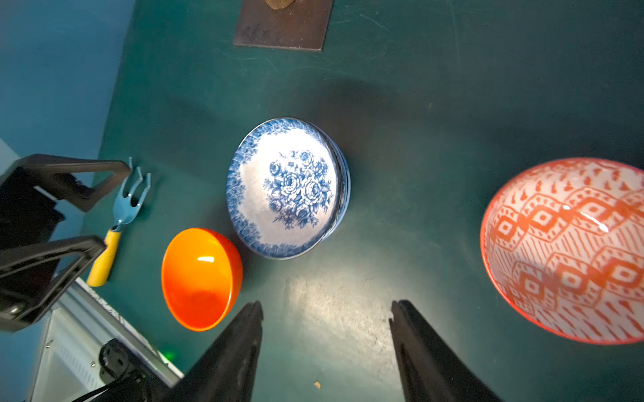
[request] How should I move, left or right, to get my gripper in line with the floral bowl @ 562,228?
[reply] I'm going with right.
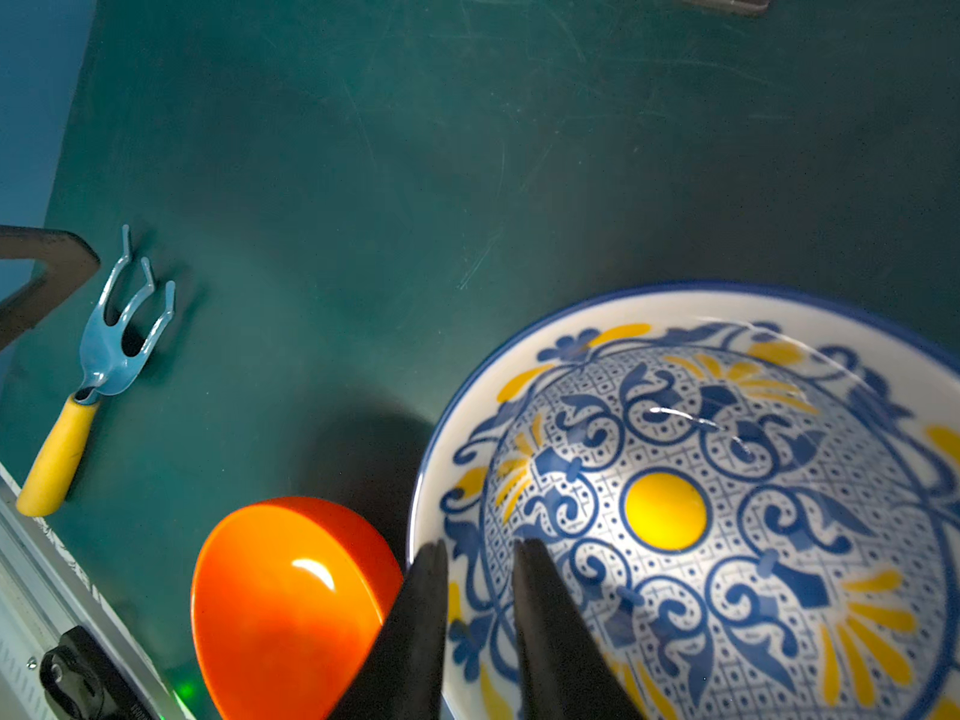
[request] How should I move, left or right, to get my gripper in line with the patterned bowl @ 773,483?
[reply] I'm going with right.
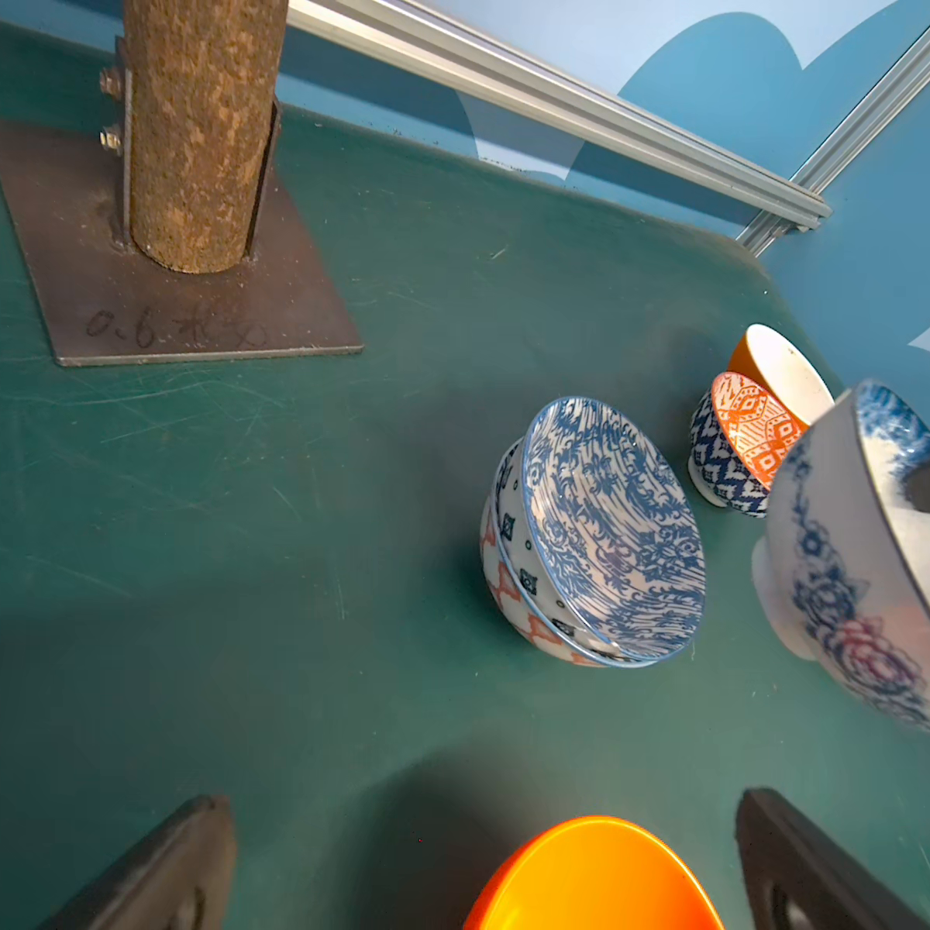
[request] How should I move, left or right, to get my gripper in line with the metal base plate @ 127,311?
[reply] I'm going with left.
